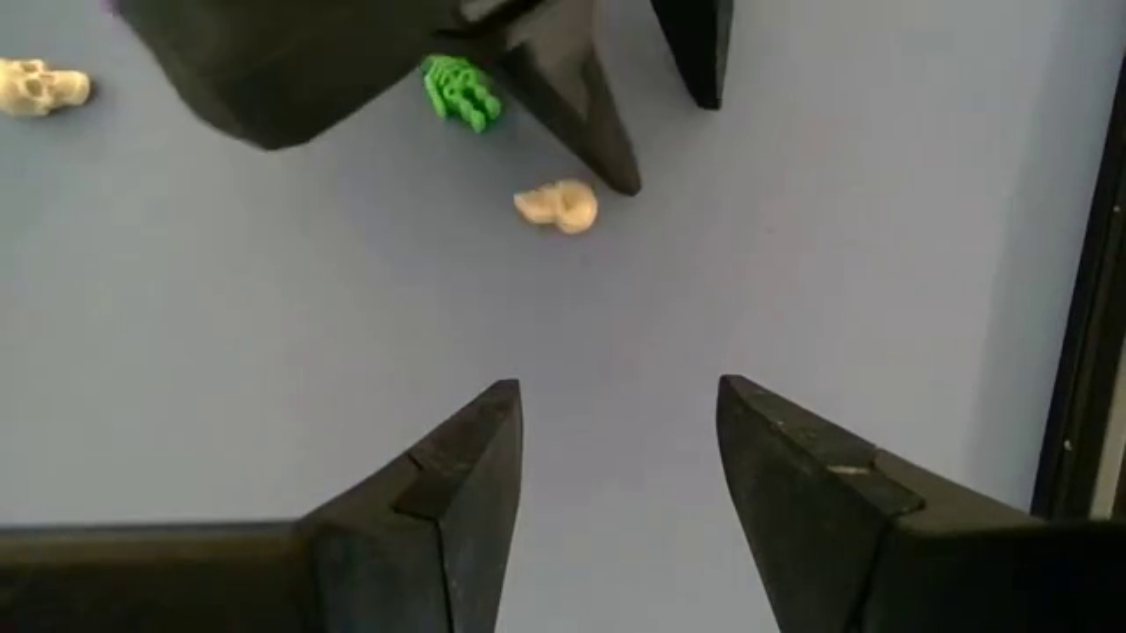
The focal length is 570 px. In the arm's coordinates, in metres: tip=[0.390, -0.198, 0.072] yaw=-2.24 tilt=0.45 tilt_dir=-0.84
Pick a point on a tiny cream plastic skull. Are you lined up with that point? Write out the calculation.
Tiny cream plastic skull: at (41, 88)
Where the gripper would land: (575, 395)
Offset right in the picture ≈ -0.160 m
Offset up in the picture ≈ 0.091 m
Picture right, in the arm's axes = (cos(yaw), sin(yaw)) = (cos(-2.24), sin(-2.24)) = (-0.620, -0.784)
Picture up, in the arm's axes = (-sin(yaw), cos(yaw)) = (0.784, -0.620)
Move = offset right × picture right + offset up × picture up = -0.160 × (-0.620, -0.784) + 0.091 × (0.784, -0.620) = (0.171, 0.069) m
Goal = tip + move = (0.390, -0.198) + (0.171, 0.069) = (0.561, -0.129) m
Distance to move = √(0.171² + 0.069²) = 0.184 m
Lined up (within 0.02 m)? 0.184 ≥ 0.02, so no
